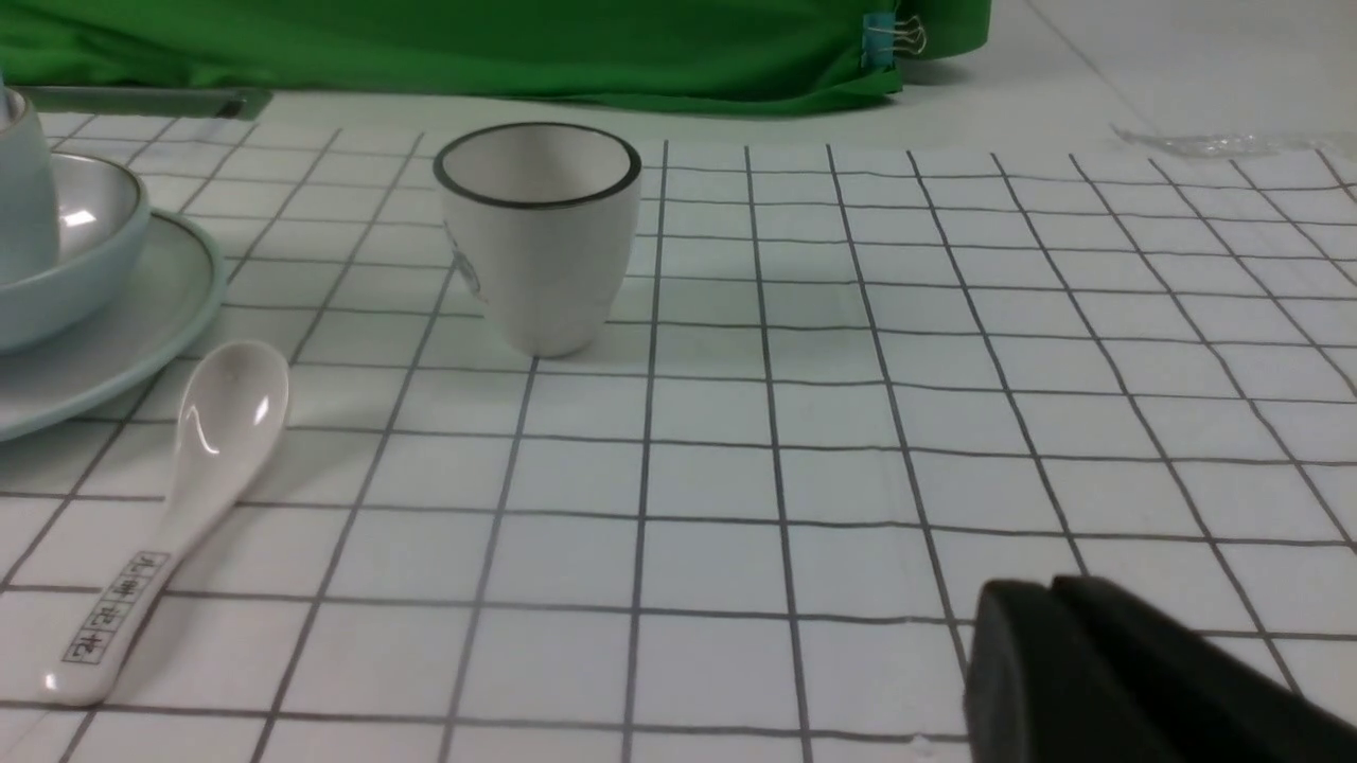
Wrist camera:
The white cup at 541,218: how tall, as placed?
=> 7.7 centimetres
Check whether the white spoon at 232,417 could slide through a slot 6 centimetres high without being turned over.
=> yes
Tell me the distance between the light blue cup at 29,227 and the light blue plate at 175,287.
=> 5.6 centimetres
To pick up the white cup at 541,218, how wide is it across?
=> 6.6 centimetres
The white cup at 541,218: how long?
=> 9.4 centimetres
